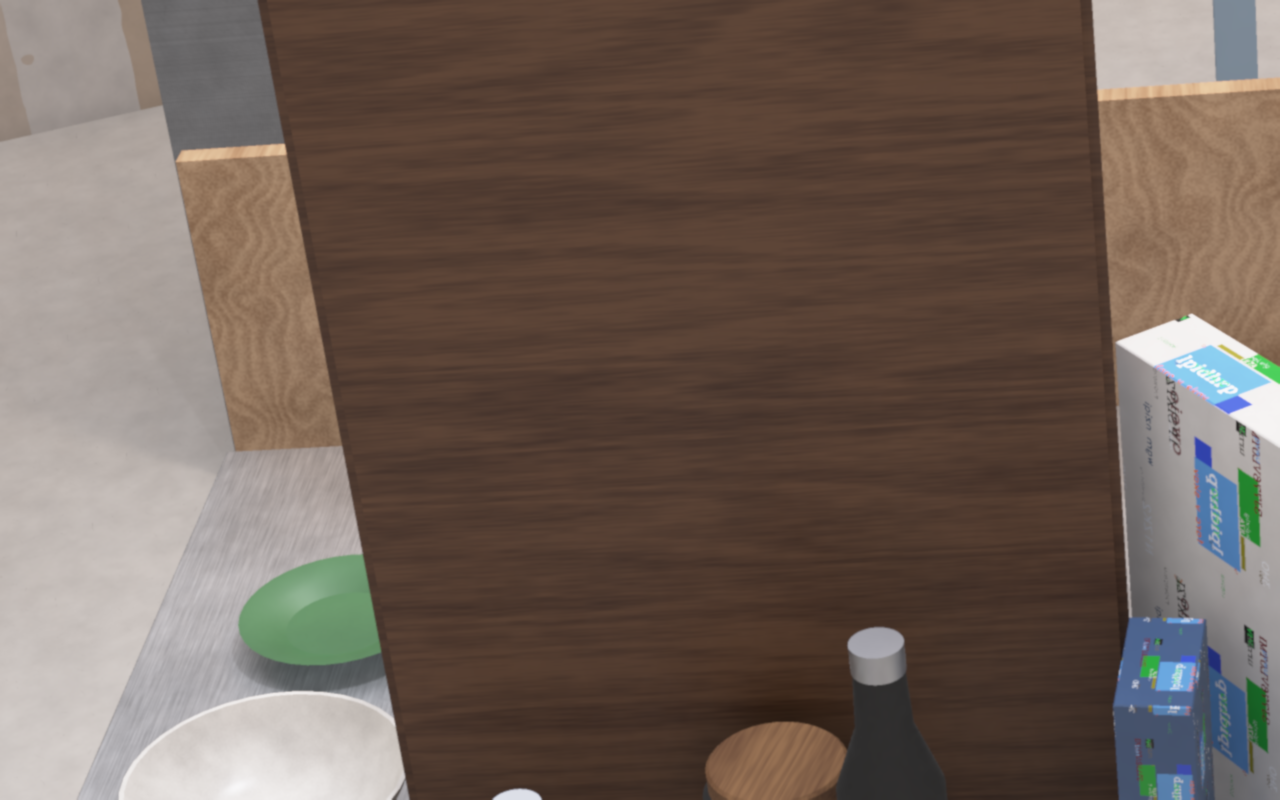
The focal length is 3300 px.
Question: Looking at this photo, what's the depth of the spot at (834, 665)? [centimeters] Digits only.
Answer: 191

Question: Is distance camera to the plate at (313, 614) smaller than 300 centimetres?
Answer: Yes

Question: What's the range from the camera to the spot at (636, 767)? [centimeters] Digits only.
Answer: 196

Question: The spot at (841, 793) is how far from the camera? [centimeters] Digits only.
Answer: 179

Question: Report the depth value at the spot at (704, 783). [centimeters] Digits only.
Answer: 196

Question: What is the Euclidean distance between the spot at (952, 334) and the plate at (313, 614)? [centimeters] Digits only.
Answer: 65

